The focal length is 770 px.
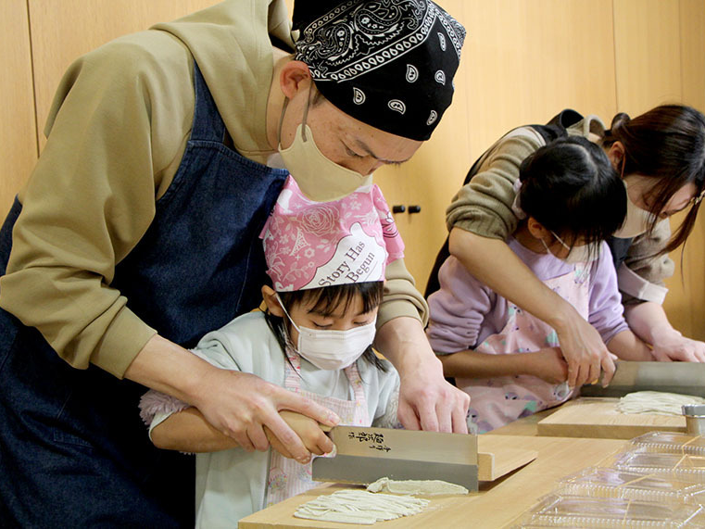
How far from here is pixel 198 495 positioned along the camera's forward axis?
124 cm

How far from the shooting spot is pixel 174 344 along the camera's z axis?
109cm

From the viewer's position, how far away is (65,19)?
5.08 ft

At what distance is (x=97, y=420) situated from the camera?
1171mm

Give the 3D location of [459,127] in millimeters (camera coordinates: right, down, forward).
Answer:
(427, -549, 3087)

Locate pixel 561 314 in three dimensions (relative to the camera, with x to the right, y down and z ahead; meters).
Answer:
(0.50, 0.12, 1.85)

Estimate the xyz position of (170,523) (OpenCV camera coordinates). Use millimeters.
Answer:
(-292, 418, 1242)

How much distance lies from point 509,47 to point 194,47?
250cm

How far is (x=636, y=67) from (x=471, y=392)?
3.35 meters

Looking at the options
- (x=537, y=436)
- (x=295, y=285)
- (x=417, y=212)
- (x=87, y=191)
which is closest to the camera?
(x=87, y=191)

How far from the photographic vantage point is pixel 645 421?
1.65 meters

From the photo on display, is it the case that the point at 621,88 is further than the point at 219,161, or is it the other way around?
the point at 621,88

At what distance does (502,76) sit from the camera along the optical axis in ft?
10.9

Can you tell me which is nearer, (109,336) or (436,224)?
(109,336)

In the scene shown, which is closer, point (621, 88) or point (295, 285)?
point (295, 285)

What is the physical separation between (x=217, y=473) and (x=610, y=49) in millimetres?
3841

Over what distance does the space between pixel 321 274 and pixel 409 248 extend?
158 centimetres

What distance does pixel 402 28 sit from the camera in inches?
41.9

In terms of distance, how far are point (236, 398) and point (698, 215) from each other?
4.91 meters

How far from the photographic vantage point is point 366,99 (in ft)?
3.51

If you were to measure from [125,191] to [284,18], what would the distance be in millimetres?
439

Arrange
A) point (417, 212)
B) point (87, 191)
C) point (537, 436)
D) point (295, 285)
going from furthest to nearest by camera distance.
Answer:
point (417, 212) → point (537, 436) → point (295, 285) → point (87, 191)

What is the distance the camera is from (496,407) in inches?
78.6
